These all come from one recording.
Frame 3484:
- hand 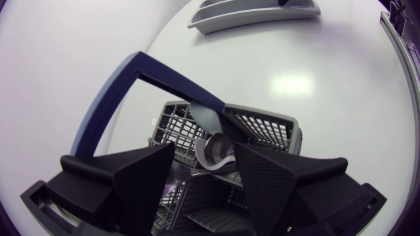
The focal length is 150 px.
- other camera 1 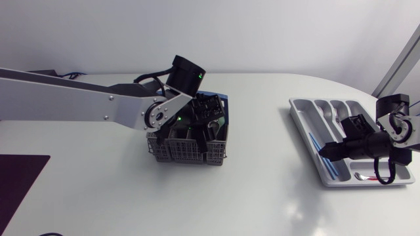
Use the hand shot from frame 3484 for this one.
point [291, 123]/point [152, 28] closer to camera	Point [291, 123].
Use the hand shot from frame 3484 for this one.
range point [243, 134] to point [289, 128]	0.089 m.
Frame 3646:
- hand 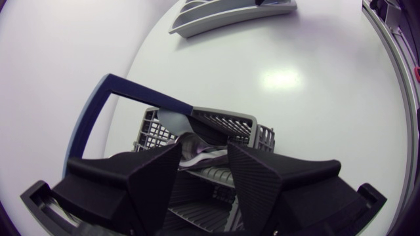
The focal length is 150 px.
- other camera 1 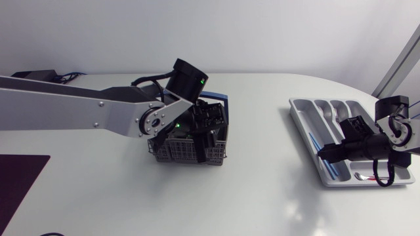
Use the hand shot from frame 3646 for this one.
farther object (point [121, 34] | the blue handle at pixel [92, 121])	Point [121, 34].
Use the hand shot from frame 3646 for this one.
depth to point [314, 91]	0.186 m.
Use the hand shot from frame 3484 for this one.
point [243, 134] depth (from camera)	0.189 m.
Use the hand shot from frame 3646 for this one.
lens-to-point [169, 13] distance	0.636 m.
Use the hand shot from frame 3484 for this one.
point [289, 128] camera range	0.104 m.
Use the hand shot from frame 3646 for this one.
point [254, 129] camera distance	0.110 m.
